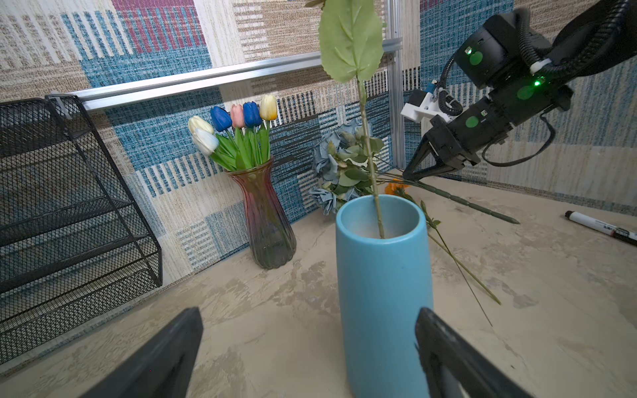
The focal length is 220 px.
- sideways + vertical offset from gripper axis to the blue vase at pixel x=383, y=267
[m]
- Right 0.05 m; down 0.03 m
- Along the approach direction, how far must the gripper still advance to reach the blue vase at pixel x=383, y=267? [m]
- Roughly 0.06 m
